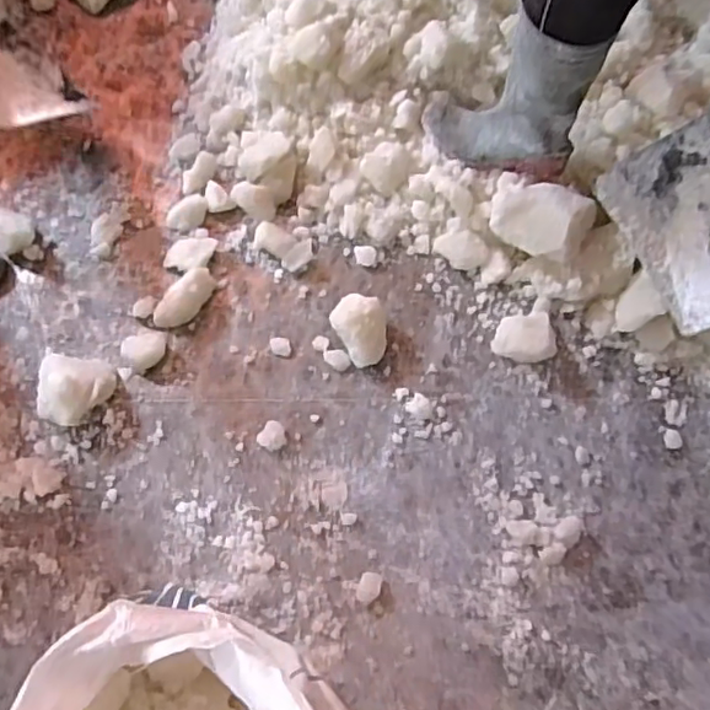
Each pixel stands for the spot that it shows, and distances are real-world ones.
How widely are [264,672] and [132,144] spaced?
3.467 ft

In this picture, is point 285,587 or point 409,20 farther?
point 409,20

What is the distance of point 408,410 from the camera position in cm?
117.1

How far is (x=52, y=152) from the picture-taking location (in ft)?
4.398

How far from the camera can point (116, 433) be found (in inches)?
45.56

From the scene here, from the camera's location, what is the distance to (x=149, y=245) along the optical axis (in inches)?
50.41

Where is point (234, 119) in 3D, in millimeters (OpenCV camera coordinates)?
(-230, -447, 1337)

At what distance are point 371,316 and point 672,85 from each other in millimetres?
664

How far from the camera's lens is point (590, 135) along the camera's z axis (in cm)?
126.1

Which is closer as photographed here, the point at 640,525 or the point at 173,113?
the point at 640,525

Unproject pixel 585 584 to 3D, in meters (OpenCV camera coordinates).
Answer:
(0.358, 0.357, 1.093)

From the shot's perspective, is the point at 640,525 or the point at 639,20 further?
the point at 639,20

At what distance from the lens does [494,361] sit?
3.989 feet

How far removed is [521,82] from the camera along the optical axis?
1.070 m

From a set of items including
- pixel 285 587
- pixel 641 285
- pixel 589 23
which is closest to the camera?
pixel 589 23

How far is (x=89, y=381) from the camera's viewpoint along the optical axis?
3.631 ft

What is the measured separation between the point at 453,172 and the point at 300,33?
1.188 feet

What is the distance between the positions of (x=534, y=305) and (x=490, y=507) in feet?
1.214

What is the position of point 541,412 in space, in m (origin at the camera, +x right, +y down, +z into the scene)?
(0.315, 0.097, 1.191)

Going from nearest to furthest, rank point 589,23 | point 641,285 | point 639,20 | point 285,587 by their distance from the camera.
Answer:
point 589,23 < point 285,587 < point 641,285 < point 639,20

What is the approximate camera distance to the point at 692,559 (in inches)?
44.01

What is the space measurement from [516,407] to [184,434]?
1.823 feet

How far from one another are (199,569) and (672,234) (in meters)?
0.936
